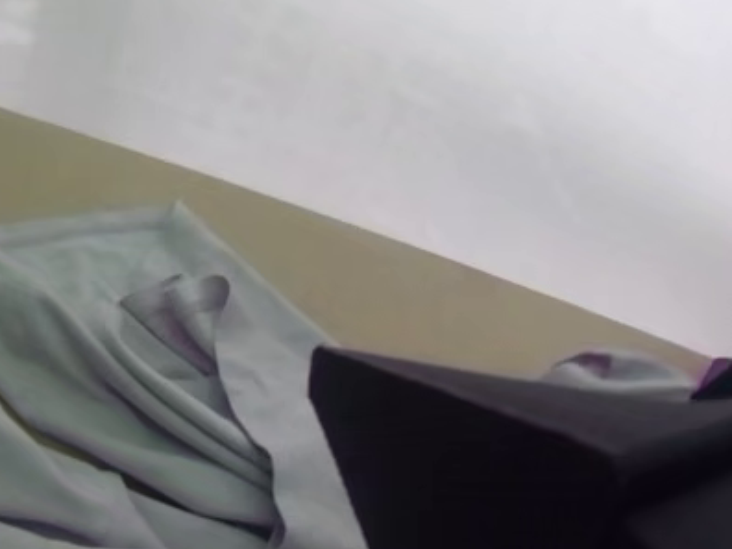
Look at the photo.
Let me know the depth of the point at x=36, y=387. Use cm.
27.9

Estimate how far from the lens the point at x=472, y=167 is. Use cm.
67.8

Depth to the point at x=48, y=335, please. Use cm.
28.2

